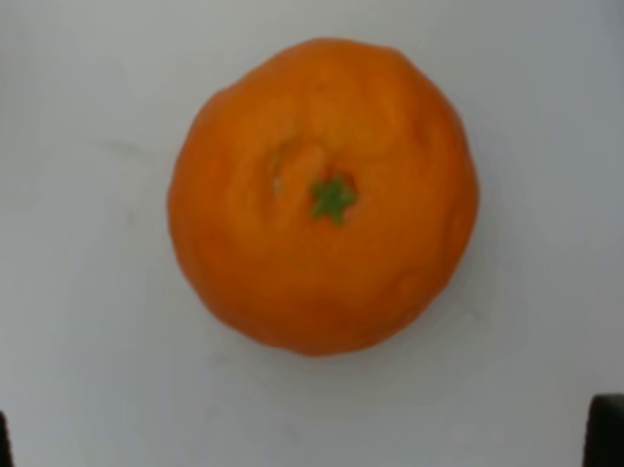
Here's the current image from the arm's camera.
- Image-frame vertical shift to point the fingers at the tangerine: up
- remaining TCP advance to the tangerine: 0.048 m
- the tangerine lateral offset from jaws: right by 0.007 m
